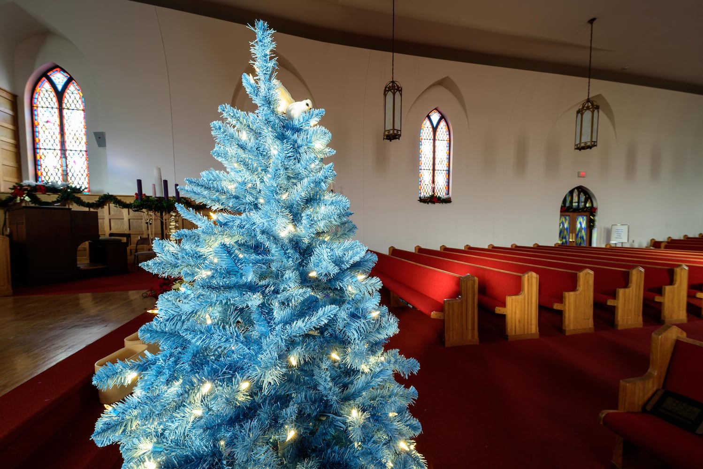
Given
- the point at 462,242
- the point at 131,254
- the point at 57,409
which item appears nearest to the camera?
the point at 57,409

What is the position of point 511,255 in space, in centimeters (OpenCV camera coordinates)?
(296, 39, 504)

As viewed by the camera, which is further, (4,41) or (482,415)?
(4,41)

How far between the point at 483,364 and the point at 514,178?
7.94m

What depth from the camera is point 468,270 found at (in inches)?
152

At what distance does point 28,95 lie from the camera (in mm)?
6098

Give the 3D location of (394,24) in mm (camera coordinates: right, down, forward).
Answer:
(1082, -5235, 6812)

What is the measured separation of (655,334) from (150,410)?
7.88 ft

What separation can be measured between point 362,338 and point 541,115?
1073 centimetres

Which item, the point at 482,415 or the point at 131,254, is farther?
the point at 131,254

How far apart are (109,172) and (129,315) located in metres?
5.26

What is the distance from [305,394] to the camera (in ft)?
2.79

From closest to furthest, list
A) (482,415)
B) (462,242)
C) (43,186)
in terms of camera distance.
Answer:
(482,415), (43,186), (462,242)

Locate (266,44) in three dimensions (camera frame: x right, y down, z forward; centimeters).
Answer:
(-27, -62, 89)

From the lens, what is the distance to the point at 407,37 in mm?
7348

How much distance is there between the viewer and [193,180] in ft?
2.89

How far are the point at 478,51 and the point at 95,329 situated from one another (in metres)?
10.3

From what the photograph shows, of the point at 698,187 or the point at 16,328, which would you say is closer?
the point at 16,328

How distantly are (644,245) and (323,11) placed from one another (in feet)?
42.7

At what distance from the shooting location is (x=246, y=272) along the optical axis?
838mm

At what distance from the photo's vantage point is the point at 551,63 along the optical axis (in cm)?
866

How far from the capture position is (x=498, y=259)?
14.7 ft

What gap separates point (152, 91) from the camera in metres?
6.13
